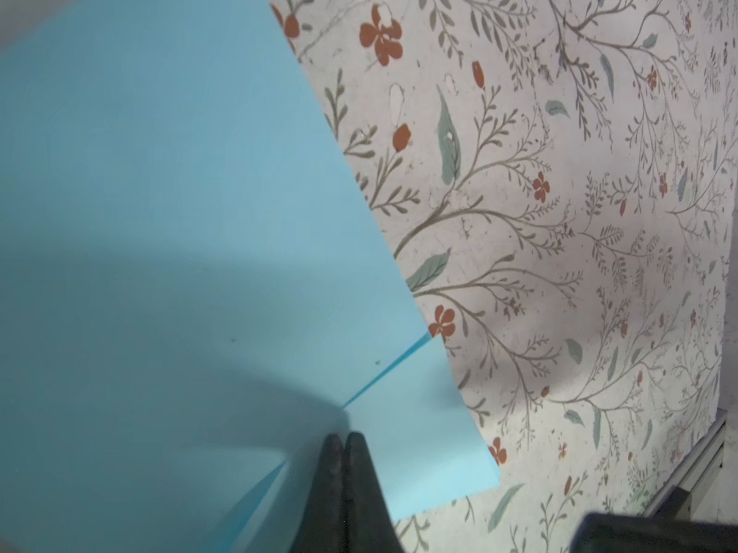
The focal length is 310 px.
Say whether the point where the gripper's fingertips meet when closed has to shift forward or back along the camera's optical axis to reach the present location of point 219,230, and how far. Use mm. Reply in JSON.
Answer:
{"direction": "back", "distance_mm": 23}

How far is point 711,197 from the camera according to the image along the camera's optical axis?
1.136 ft

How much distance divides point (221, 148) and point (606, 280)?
23.7 cm

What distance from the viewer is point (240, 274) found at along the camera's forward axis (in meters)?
0.075

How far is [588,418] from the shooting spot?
21.1 cm

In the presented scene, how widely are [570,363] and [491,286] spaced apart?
0.301 ft

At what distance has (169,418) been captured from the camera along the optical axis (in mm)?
69

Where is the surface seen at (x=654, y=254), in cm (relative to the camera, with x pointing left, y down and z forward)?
(-22.2, -1.6, 26.3)

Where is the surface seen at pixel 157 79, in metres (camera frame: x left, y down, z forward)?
(0.045, -0.039, 0.061)

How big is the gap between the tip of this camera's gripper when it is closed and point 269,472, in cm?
2.1

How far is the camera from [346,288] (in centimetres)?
9.4

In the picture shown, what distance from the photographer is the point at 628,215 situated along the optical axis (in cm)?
22.6

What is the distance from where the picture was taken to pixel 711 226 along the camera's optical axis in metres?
0.355

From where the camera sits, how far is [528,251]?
15.7cm

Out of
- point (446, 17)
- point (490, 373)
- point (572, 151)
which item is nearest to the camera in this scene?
point (446, 17)

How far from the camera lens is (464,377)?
135 mm

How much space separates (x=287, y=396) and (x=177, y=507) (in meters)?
0.034

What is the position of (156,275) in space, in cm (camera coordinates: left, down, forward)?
(4.7, 0.0, 6.5)

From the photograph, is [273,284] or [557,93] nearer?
[273,284]

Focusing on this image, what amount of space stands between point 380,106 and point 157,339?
0.089m

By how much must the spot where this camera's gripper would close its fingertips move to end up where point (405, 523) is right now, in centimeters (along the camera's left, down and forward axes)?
(-2.2, 3.8, 2.6)

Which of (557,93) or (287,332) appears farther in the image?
(557,93)

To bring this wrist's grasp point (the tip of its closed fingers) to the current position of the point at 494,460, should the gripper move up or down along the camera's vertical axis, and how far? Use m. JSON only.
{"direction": "down", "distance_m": 0.031}

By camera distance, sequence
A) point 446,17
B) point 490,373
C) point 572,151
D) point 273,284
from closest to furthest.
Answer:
point 273,284 < point 446,17 < point 490,373 < point 572,151

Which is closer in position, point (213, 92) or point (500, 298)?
point (213, 92)

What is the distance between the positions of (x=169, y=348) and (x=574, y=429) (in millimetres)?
228

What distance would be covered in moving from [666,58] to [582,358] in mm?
221
